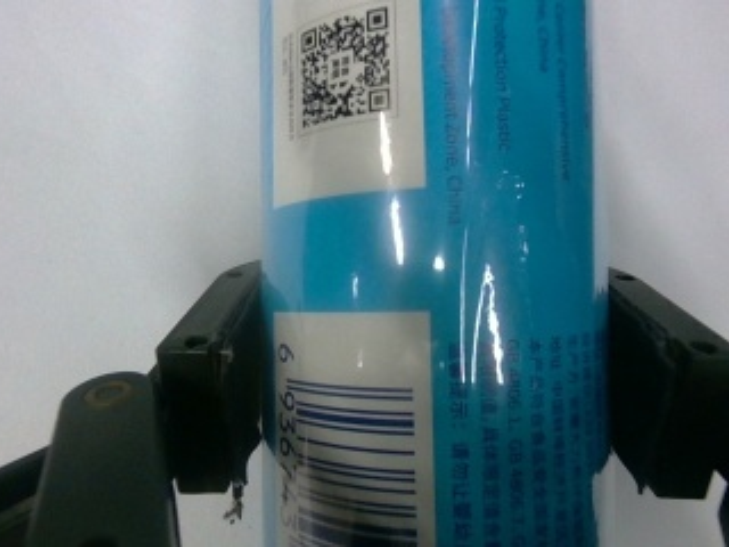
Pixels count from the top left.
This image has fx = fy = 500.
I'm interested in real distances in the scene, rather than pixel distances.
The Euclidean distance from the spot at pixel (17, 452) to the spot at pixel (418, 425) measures 99 millimeters.
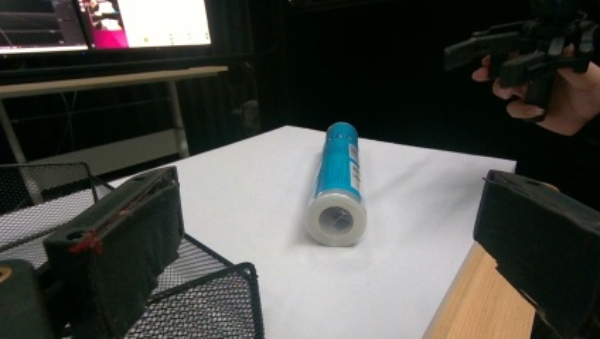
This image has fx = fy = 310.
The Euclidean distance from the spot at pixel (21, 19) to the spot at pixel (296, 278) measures 1525 millimeters.
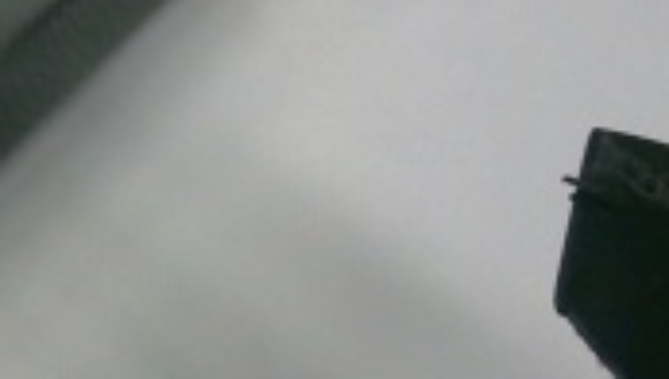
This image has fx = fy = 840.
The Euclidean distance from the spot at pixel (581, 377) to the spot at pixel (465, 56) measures 118 millimeters.
